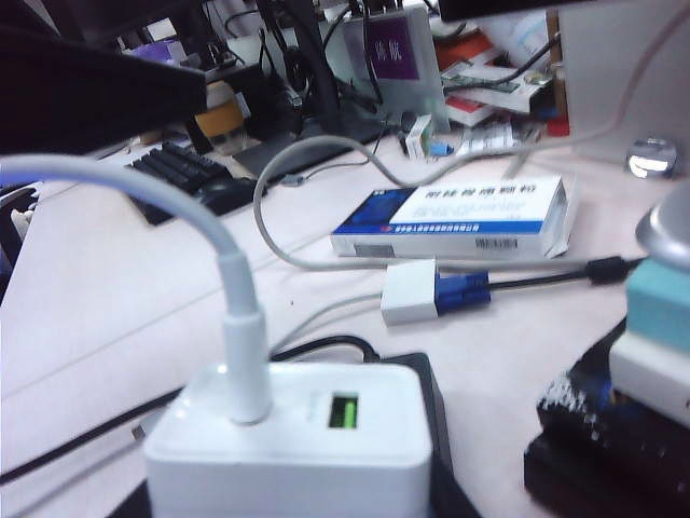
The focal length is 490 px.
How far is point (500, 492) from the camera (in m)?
0.223
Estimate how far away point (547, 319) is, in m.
0.311
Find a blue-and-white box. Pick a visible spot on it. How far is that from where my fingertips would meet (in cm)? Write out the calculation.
Where the fingertips would meet: at (305, 448), depth ≈ 9.6 cm
Blue-and-white box: at (453, 216), depth ≈ 41.8 cm
Ahead = object depth - fingertip depth = 41.8 - 9.6 = 32.2 cm
Right of the fingertips ≈ 9.6 cm
Down from the fingertips ≈ -7.2 cm
Total distance = √(ahead² + right² + down²) = √(32.2² + 9.6² + (-7.2)²) = 34.4 cm
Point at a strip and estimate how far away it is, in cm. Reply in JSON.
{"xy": [430, 378], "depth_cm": 25.3}
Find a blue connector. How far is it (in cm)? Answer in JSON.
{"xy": [463, 289], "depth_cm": 34.0}
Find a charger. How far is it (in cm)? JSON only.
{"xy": [292, 447], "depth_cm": 7.3}
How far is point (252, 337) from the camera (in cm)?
8.0
